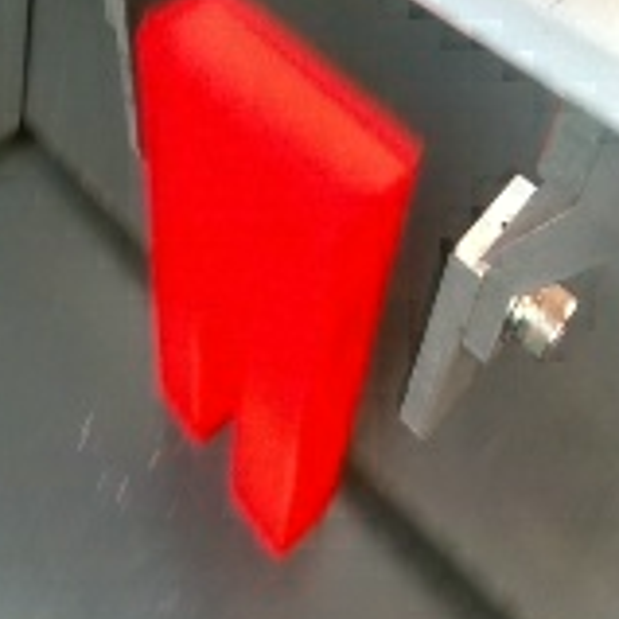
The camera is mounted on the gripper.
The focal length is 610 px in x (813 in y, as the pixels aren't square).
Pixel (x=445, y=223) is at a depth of 19.0 cm.
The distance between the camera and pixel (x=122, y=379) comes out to 20.8 cm.
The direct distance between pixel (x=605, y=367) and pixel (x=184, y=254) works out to 11.5 cm.
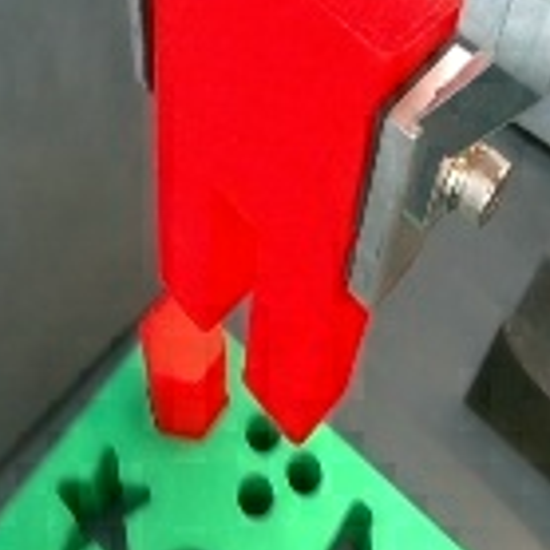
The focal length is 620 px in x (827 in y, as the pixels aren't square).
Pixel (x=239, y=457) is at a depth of 38.0 cm.
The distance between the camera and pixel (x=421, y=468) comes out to 44.1 cm.
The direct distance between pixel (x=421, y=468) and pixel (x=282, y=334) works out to 31.2 cm.
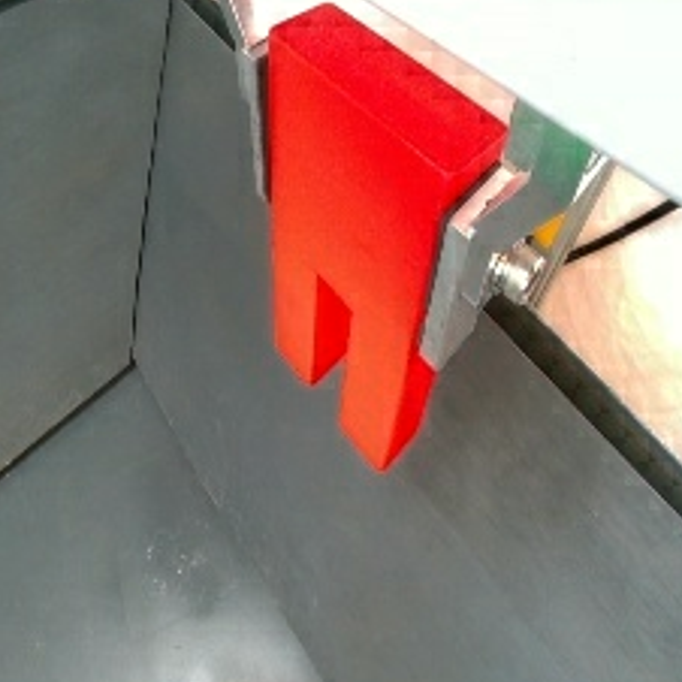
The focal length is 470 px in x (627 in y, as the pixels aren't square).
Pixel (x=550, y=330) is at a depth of 25.6 cm.
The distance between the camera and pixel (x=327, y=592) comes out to 29.9 cm.
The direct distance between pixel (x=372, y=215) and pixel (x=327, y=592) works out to 22.7 cm.
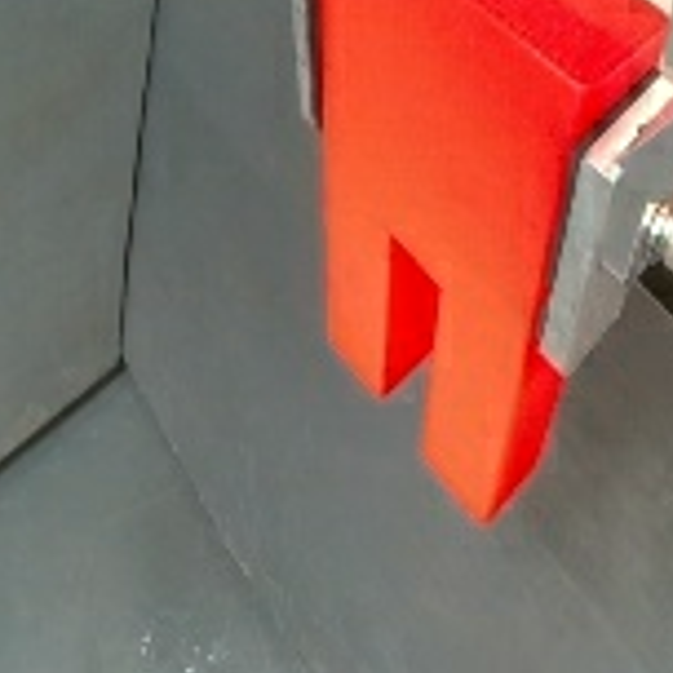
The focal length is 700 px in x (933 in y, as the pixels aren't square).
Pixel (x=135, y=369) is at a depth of 39.9 cm.
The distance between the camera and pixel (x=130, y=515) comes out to 37.6 cm.
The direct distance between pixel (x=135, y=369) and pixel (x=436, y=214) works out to 29.4 cm.
